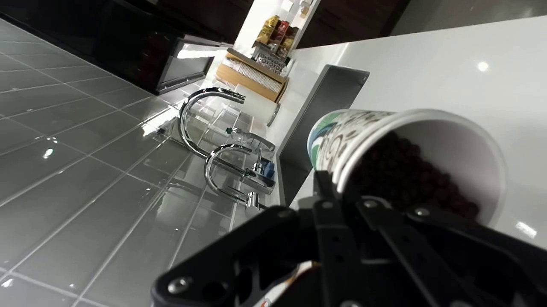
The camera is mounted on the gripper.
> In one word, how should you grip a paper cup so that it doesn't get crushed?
Gently
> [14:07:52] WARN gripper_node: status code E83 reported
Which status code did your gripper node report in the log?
The gripper node reported status code E83.
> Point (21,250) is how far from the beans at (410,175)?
roughly 585 mm
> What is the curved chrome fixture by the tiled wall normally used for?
It is a faucet, normally used for running water into the sink.
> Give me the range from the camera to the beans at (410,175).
roughly 198 mm
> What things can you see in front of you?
I can see a patterned paper cup holding dark beans, a white counter, a sink, chrome faucets, a grey tiled wall, a cardboard box and some snack packets.
